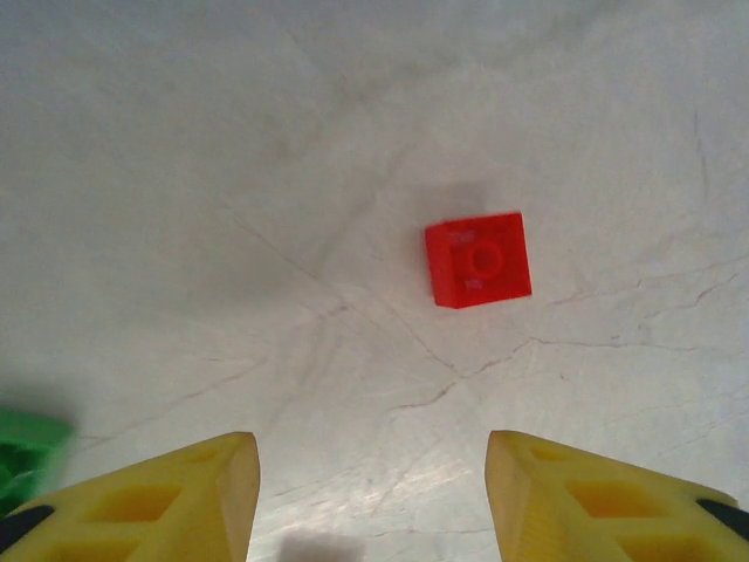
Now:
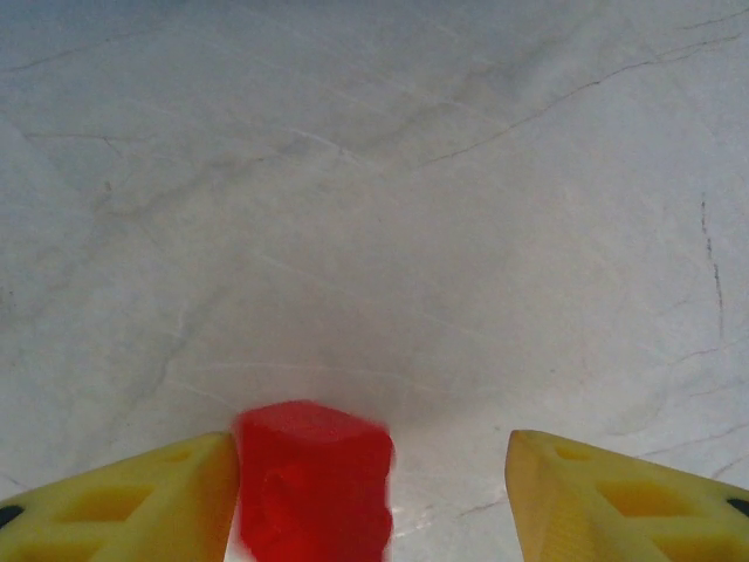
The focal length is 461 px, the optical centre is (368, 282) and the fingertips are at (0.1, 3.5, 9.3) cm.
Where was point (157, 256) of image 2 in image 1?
[371, 124]
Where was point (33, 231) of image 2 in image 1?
[299, 101]
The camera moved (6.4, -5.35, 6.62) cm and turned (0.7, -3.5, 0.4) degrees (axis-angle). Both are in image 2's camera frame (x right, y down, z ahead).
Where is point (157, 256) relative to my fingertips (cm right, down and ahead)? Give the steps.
Same point in image 1: (371, 124)
Lens distortion: small
Without the rotation = (371, 124) rotated by (-0.7, 3.5, -0.4) degrees = (398, 130)
Parallax in x = 398 - 157 = 241 px
Pixels from centre = 398 - 368 = 30 px
Depth = (focal length * move right - pixels from centre * move ahead) / parallax = (461 * 6.4 - 30 * 6.62) / 241 = (2950.4 - 198.6) / 241 = 2751.8 / 241 = 11.4 cm
Right of the camera = (x - centre x) * depth / focal length = (157 - 368) * 11.4 / 461 = -5.2 cm
Down from the camera = (y - centre y) * depth / focal length = (256 - 282) * 11.4 / 461 = -0.6 cm
From the fingertips = (right, down, depth) - fingertips = (-5.2, -0.6, 11.4) - (0.1, 3.5, 9.3) = (-5.3, -4.1, 2.1) cm
Is that point where the fingertips would close? no
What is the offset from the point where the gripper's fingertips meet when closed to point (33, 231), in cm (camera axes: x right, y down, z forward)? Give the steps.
Same point in image 1: (299, 101)
Lens distortion: small
Without the rotation = (299, 101) rotated by (-0.7, 3.5, -0.4) degrees = (327, 109)
Parallax in x = 327 - 33 = 294 px
Pixels from centre = 327 - 368 = -41 px
Depth = (focal length * move right - pixels from centre * move ahead) / parallax = (461 * 6.4 - (-41) * 6.62) / 294 = (2950.4 - (-271.42)) / 294 = 3221.82 / 294 = 11.0 cm
Right of the camera = (x - centre x) * depth / focal length = (33 - 368) * 11.0 / 461 = -8.0 cm
Down from the camera = (y - centre y) * depth / focal length = (231 - 282) * 11.0 / 461 = -1.2 cm
From the fingertips = (right, down, depth) - fingertips = (-8.0, -1.2, 11.0) - (0.1, 3.5, 9.3) = (-8.1, -4.7, 1.7) cm
Is that point where the fingertips would close? no
